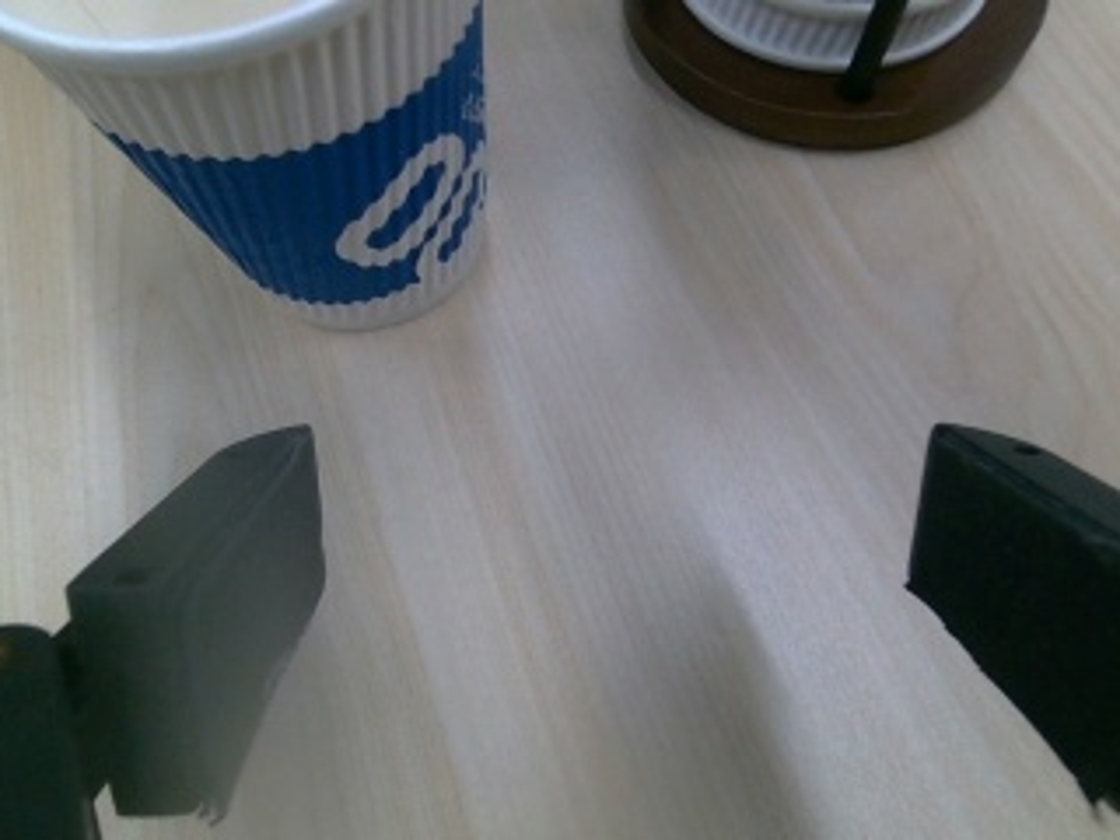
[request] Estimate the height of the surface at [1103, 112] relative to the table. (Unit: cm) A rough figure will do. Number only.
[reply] 0
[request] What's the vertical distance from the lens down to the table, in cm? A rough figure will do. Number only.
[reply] 15
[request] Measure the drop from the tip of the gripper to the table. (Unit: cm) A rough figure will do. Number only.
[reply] 5
